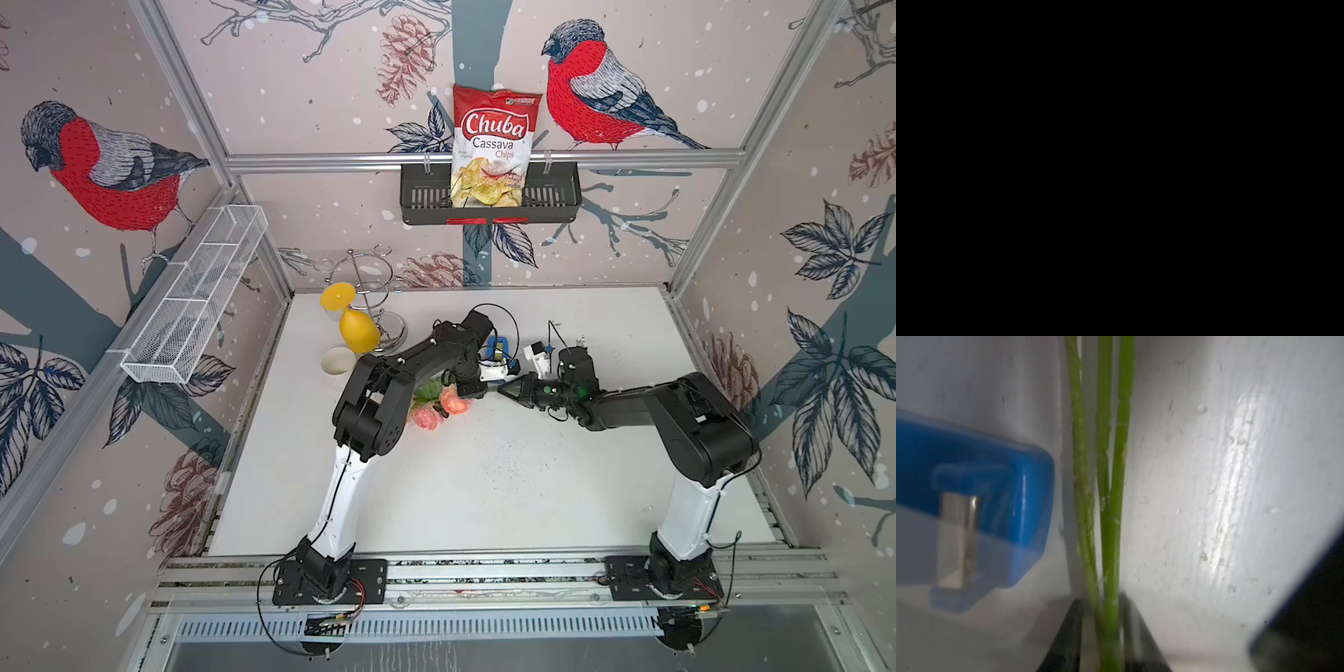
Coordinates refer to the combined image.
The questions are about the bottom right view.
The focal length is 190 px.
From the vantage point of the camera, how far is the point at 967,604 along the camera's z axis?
4.8 centimetres

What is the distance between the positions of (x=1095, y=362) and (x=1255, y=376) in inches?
2.60

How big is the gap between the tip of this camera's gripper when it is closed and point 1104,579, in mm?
16

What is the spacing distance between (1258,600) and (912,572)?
14.6cm

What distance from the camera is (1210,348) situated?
0.080 m

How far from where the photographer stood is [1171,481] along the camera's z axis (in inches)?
3.48

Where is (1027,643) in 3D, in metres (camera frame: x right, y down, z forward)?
(-0.051, 0.071, 0.100)

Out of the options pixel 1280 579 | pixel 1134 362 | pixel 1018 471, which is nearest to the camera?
pixel 1018 471

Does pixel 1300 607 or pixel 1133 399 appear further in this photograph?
pixel 1300 607

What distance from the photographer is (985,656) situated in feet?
0.328

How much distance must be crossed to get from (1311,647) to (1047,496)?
0.489ft

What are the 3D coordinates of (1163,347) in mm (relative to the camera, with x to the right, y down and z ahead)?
(18, -60, 78)

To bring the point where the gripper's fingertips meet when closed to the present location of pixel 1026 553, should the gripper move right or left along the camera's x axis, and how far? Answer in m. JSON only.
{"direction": "left", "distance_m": 0.027}

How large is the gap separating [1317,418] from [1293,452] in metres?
0.015

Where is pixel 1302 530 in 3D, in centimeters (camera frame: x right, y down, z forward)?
(8.3, 1.1, 9.6)

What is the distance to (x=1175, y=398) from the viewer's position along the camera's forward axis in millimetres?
82

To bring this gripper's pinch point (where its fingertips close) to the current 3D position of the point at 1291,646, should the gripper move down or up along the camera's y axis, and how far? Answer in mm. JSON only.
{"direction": "down", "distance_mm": 20}

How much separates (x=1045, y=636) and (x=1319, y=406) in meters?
0.162

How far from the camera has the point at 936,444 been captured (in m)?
0.052

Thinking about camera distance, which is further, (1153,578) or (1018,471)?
(1153,578)

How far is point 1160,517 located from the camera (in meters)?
0.091

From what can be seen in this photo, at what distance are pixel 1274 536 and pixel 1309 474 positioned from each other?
2.9 cm

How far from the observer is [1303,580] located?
0.101m

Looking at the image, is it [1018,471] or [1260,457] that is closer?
[1018,471]

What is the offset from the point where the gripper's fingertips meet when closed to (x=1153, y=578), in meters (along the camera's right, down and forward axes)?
(0.026, -0.014, 0.001)

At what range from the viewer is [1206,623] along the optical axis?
0.103 meters

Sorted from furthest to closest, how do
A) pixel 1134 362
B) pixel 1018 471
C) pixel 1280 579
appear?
1. pixel 1280 579
2. pixel 1134 362
3. pixel 1018 471
